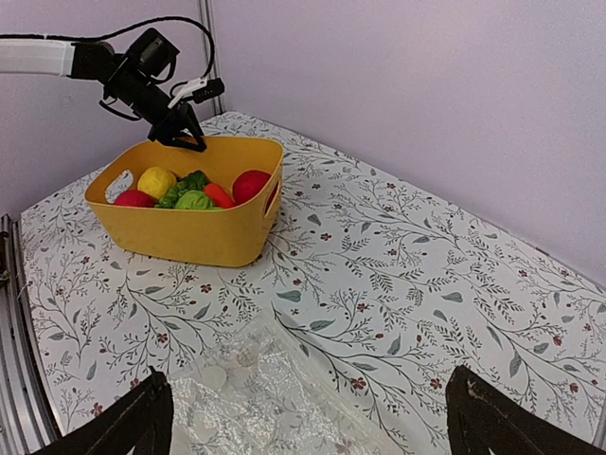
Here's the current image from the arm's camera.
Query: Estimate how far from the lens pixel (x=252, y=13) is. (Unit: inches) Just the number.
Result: 26.9
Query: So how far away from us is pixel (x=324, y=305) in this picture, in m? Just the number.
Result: 0.411
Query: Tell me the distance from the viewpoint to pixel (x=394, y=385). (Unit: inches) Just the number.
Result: 12.6
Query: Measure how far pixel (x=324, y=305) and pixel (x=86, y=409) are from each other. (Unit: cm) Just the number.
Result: 33.9
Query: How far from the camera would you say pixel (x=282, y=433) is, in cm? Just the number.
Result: 28.6
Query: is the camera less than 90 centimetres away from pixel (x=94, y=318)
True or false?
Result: true
